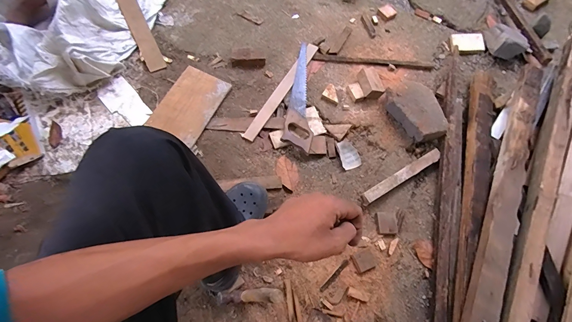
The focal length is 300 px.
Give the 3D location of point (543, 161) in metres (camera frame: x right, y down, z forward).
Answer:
(0.703, 0.002, 0.813)

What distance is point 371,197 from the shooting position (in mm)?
824

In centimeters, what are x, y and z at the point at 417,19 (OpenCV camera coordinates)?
(53.0, -57.1, 119.9)

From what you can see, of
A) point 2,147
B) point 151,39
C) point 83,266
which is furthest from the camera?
point 151,39

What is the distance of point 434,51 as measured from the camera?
1125 millimetres

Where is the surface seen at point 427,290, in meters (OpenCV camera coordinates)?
(0.370, 0.338, 0.778)

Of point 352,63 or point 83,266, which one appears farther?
point 352,63

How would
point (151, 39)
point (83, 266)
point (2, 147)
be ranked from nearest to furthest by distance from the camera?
point (83, 266) → point (2, 147) → point (151, 39)

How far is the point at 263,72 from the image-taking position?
1040 millimetres

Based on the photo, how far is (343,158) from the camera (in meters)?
0.93

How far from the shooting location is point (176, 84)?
987 millimetres

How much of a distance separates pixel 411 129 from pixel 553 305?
564 millimetres

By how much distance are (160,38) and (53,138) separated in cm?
48.8

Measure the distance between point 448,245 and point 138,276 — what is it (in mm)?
789

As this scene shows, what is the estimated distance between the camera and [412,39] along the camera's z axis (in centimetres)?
114.3

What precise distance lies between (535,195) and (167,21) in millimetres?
1294

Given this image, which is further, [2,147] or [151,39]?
[151,39]

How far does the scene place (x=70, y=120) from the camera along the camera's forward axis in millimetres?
931

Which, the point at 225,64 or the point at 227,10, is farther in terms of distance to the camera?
the point at 227,10

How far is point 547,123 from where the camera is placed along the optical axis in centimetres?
88.8

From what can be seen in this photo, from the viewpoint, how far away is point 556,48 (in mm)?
1128

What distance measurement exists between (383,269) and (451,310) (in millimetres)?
176

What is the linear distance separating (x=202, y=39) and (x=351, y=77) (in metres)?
0.56
